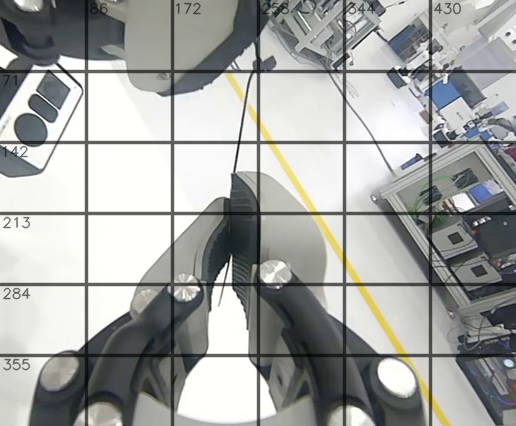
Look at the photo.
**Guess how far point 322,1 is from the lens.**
3.53 m

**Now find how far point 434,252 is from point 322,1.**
2.76 m

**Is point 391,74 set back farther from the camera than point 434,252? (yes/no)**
yes

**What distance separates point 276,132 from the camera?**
2.38 m

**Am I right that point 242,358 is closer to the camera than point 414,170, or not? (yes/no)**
yes

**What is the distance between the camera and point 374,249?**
2.63 m

